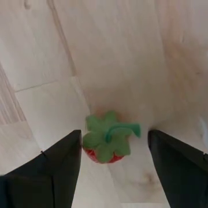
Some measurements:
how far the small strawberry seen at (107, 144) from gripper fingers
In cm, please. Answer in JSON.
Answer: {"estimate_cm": 0.7}
